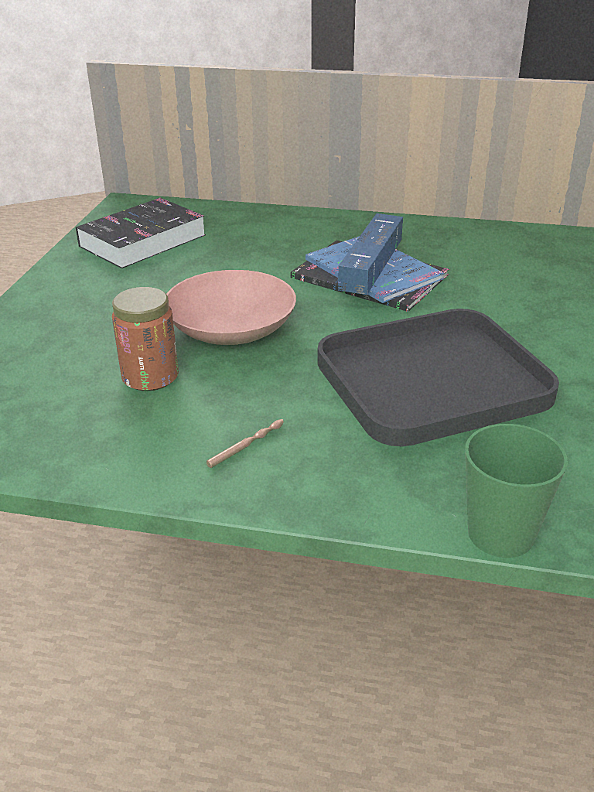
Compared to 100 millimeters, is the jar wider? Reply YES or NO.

NO

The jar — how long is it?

126 millimeters

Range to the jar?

971 millimeters

